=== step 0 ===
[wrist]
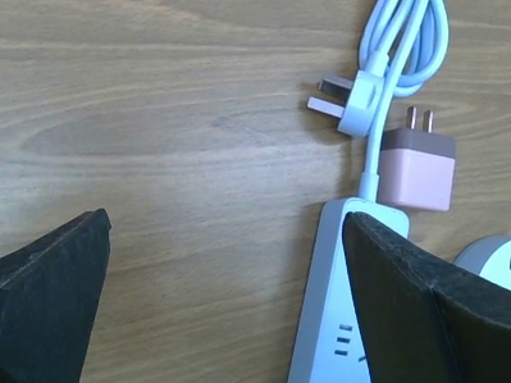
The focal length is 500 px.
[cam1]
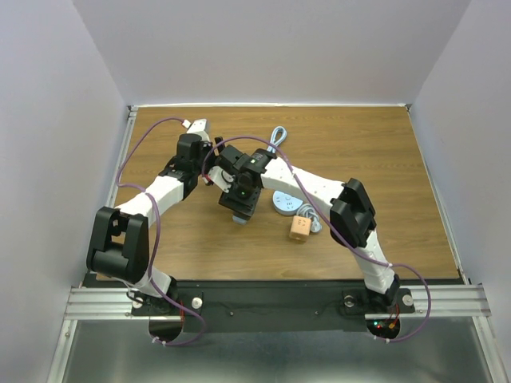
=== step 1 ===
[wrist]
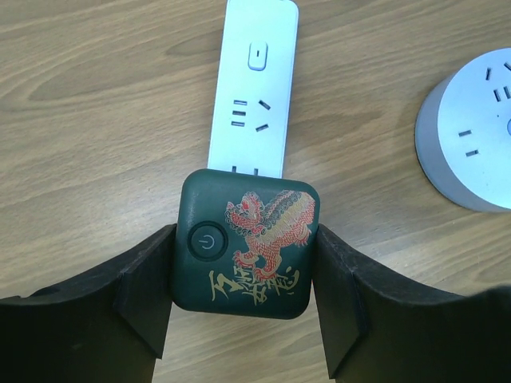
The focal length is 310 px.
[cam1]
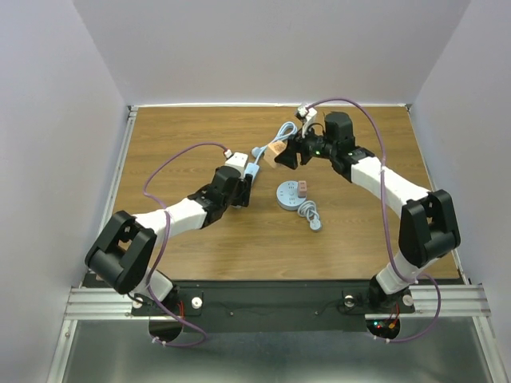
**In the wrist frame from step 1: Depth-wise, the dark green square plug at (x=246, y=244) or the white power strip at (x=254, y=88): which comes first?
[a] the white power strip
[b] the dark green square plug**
b

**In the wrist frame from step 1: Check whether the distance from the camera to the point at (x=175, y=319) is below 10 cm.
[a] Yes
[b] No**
b

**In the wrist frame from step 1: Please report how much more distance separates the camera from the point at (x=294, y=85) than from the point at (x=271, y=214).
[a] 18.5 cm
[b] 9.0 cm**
b

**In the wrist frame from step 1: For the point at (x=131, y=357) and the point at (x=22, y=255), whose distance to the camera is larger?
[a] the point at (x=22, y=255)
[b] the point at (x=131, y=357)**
a

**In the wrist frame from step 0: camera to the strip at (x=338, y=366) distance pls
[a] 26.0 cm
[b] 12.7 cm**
a

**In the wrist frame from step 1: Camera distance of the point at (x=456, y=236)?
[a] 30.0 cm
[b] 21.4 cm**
b

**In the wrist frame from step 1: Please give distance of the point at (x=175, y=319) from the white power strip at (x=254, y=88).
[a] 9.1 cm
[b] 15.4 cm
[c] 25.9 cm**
b

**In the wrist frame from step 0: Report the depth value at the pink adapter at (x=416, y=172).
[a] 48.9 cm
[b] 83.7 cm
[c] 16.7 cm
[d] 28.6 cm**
d

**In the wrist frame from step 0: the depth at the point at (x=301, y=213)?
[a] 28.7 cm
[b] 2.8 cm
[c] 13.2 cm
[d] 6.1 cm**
a

